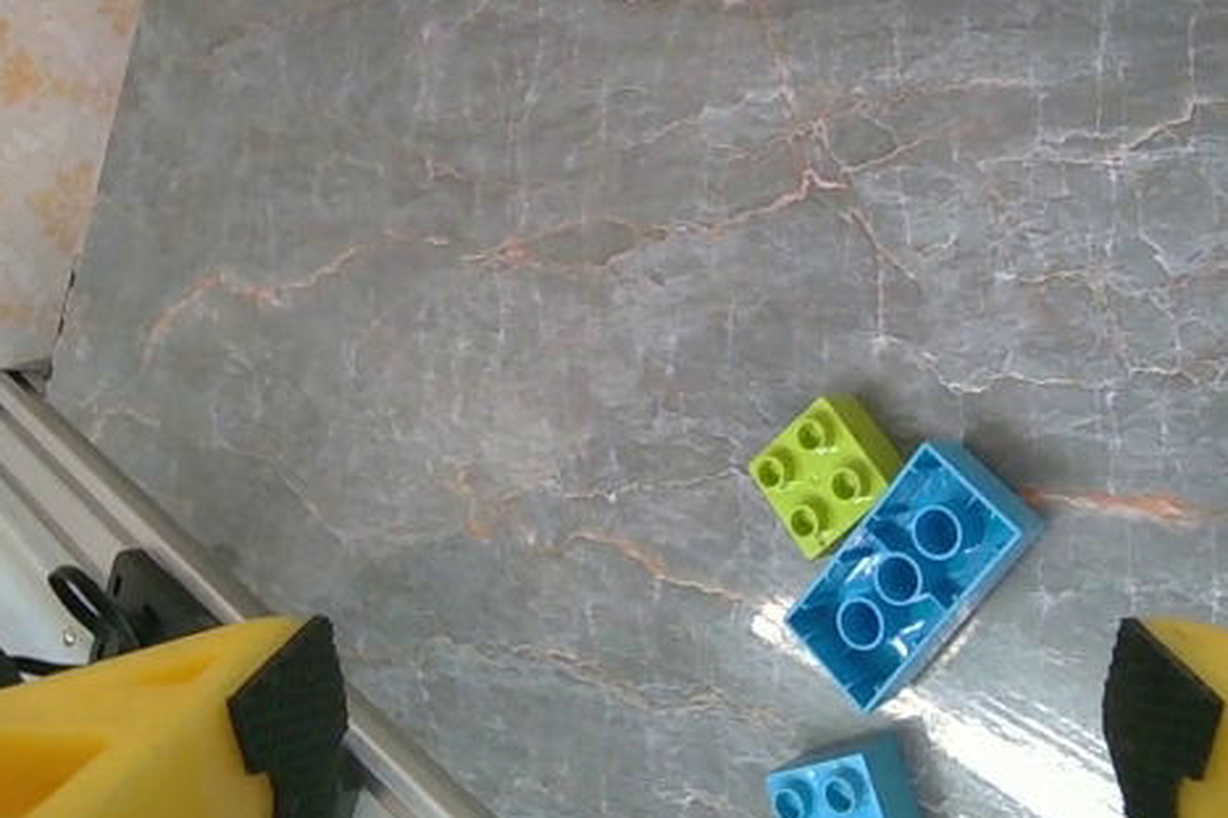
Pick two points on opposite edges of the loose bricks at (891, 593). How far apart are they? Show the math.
Actual size ≈ 6.7 cm
Edges: (827, 668), (992, 477)
Size in the image = √((992 − 827)² + (668 − 477)²) = 252 px
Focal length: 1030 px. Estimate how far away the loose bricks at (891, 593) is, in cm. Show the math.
Depth = focal length × actual size ÷ size in the image = 1030 × 6.7 ÷ 252 = 27.4 cm
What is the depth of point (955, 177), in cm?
27.9
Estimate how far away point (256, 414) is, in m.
0.459
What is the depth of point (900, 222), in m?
0.287
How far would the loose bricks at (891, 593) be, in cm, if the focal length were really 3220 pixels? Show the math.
Depth = focal length × actual size ÷ size in the image = 3220 × 6.7 ÷ 252 = 85.6 cm
